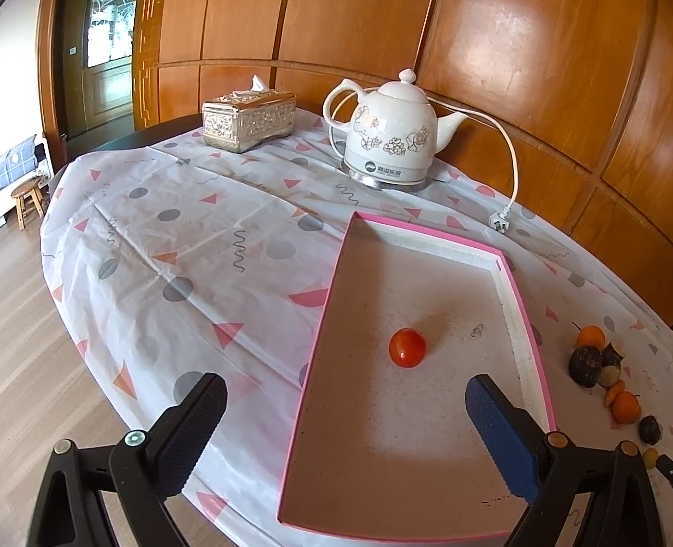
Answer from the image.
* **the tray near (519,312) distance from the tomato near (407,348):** 13.8 centimeters
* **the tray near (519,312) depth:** 25.0 centimeters
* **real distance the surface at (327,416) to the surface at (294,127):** 62.2 centimeters
